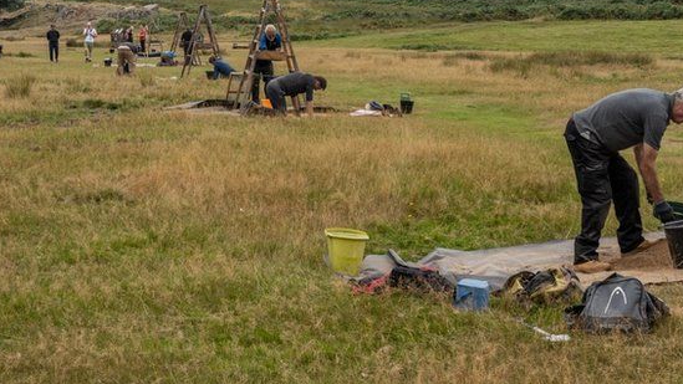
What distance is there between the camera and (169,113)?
21102 millimetres

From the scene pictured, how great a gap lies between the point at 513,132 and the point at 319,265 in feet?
38.4

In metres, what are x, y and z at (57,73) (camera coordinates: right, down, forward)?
(-8.30, -3.48, 32.37)

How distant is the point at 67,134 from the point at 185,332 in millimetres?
11163

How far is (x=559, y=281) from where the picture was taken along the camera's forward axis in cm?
809

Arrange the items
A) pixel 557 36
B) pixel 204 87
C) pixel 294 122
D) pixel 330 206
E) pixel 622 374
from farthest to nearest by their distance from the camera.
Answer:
pixel 557 36 → pixel 204 87 → pixel 294 122 → pixel 330 206 → pixel 622 374

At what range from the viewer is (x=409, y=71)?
113ft

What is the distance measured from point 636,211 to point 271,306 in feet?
12.8

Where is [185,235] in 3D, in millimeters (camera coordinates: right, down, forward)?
(-1453, 405, 10323)

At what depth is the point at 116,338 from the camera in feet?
23.5

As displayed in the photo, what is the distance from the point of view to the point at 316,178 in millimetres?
13025

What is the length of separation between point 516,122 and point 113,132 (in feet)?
27.4

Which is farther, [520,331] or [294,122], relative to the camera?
[294,122]

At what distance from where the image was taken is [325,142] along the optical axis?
51.4 ft

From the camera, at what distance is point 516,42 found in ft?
166

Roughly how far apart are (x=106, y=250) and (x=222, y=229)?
119 centimetres

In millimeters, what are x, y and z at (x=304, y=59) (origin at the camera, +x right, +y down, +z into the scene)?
(-1377, -4934, 40196)

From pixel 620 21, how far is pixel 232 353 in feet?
189

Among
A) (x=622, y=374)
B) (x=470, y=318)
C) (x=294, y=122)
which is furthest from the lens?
(x=294, y=122)

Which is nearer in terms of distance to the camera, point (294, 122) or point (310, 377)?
point (310, 377)

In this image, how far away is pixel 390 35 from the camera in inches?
2341

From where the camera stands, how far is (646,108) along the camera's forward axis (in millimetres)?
9176

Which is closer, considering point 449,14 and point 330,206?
point 330,206
